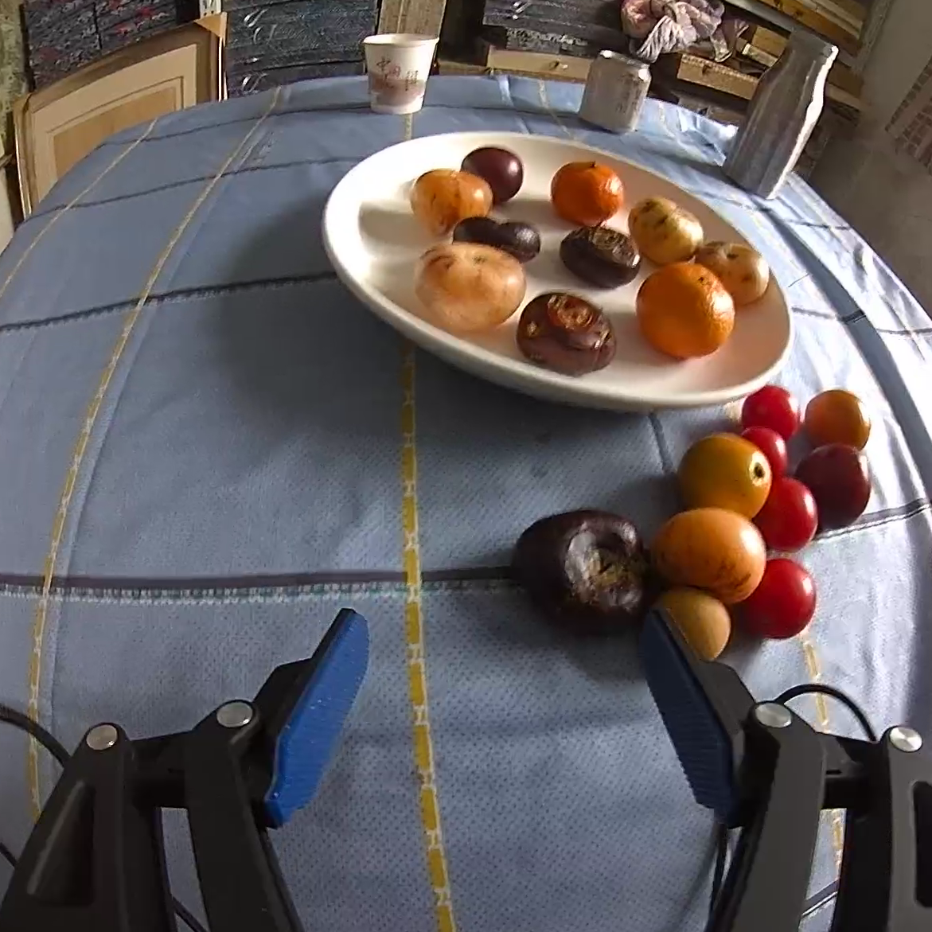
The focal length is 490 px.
In this photo, the way the small dark fruit seen at column 579, row 565 must go, left or right, to reach the metal bottle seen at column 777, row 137 is right.
The small orange seen at column 684, row 306 is the target; the vertical direction the metal bottle needs to travel in the image is down.
For the small orange seen at column 684, row 306 to get to the white plate seen at column 375, row 241, it must be dragged across the image to the left.
Pushing the metal bottle to the white plate seen at column 375, row 241 moves it, in depth from the camera, closer
Vertical direction in the photo, the small orange seen at column 684, row 306 to the small dark fruit seen at column 579, row 565: down.
toward the small orange seen at column 684, row 306, the camera-relative depth direction for the metal bottle: closer
